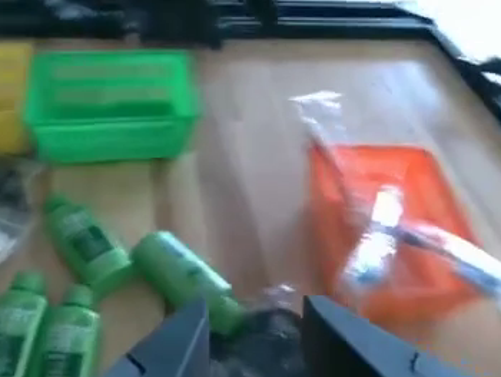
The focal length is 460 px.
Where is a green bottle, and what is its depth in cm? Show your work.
Location: (178, 274)
Edge pixels: (140, 240), (238, 327)
Span in pixels = √((238 - 140)² + (327 - 240)²) = 131 px
Actual span ≈ 9.7 cm
Depth = focal length × actual span / span in pixels = 460 × 9.7 / 131 = 34.1 cm
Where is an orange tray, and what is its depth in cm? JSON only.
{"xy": [391, 162], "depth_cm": 40.5}
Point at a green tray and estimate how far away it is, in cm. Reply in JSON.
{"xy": [112, 105], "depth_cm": 48.3}
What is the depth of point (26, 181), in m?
0.400
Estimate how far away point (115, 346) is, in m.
0.318
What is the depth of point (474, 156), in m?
0.494
